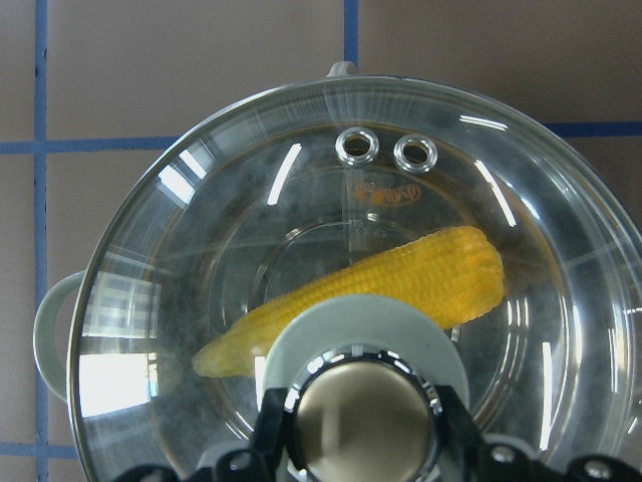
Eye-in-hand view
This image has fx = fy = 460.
Q: Check the photo: how much farther is the surface at (623, 144) than the corn at (401, 287)?
a) 0.08 metres
b) 0.04 metres
A: a)
Q: Say which is more distant from the camera: the knob at (362, 421) or the surface at (558, 21).
a) the knob at (362, 421)
b) the surface at (558, 21)
A: b)
Q: Quick one: depth of the surface at (512, 418)?
a) 0.12 metres
b) 0.42 metres
c) 0.07 metres
d) 0.23 metres
A: d)
Q: How far is it from the corn at (401, 287) over to the knob at (362, 421)?
a) 0.24 metres
b) 0.11 metres
c) 0.16 metres
A: b)
Q: What's the depth to the surface at (291, 313)?
a) 0.24 metres
b) 0.37 metres
A: a)
